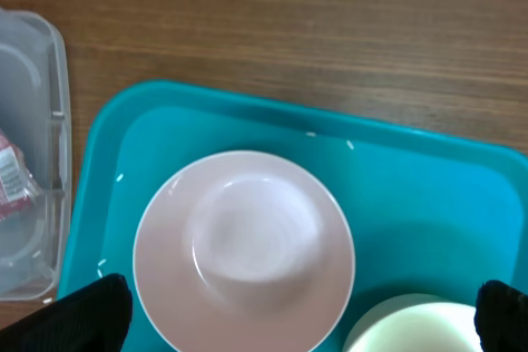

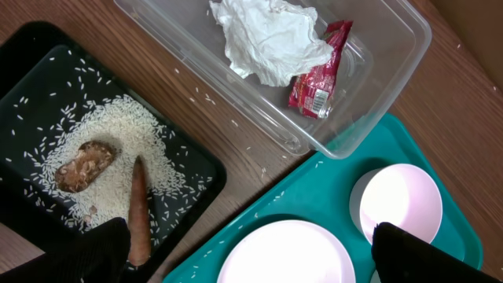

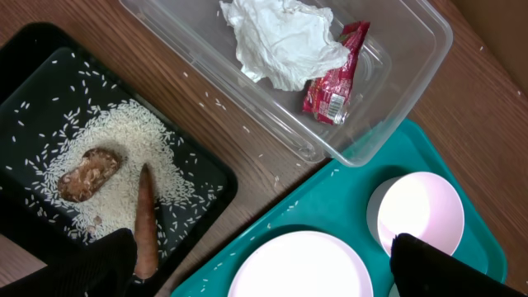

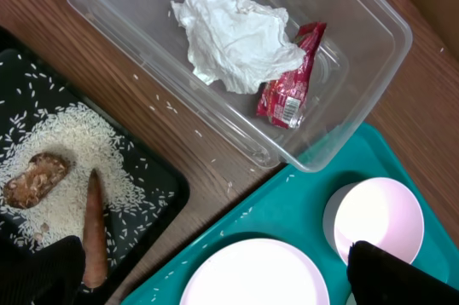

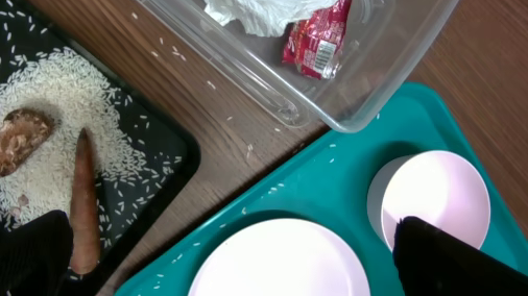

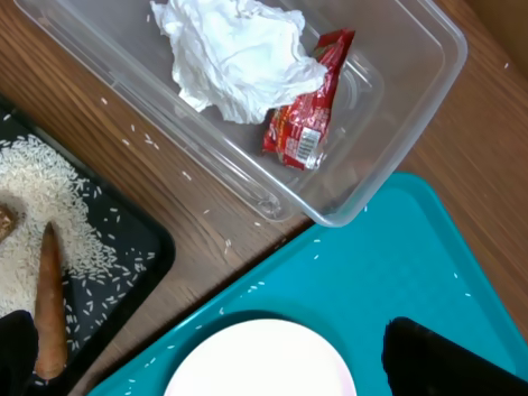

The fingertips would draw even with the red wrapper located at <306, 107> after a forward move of 265 mm.
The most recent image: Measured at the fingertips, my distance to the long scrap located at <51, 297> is 241 mm.
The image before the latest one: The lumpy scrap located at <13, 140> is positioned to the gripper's left.
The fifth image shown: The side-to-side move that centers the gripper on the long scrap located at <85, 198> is 130 mm left.
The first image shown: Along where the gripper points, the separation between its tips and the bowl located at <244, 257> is 115 mm.
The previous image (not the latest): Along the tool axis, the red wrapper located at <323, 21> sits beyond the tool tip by 265 mm.
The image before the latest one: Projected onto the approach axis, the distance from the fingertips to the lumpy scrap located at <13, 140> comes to 168 mm.
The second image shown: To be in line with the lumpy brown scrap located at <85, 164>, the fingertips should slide 184 mm left.
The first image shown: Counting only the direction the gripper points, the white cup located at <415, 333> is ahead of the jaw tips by 63 mm.
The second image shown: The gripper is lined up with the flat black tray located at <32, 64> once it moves 254 mm left and 25 mm up.
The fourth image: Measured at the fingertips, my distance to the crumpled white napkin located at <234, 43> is 257 mm.
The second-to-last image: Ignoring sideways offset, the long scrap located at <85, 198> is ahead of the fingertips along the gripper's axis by 159 mm.
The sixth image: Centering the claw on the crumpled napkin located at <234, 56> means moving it 18 mm right and 49 mm up.
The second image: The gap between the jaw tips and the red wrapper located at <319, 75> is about 279 mm.
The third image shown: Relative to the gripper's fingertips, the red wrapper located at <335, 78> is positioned 87 mm right, 5 mm up and 265 mm forward.
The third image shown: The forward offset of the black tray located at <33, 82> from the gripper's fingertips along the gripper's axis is 222 mm.
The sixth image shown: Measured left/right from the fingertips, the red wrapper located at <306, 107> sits 86 mm right.
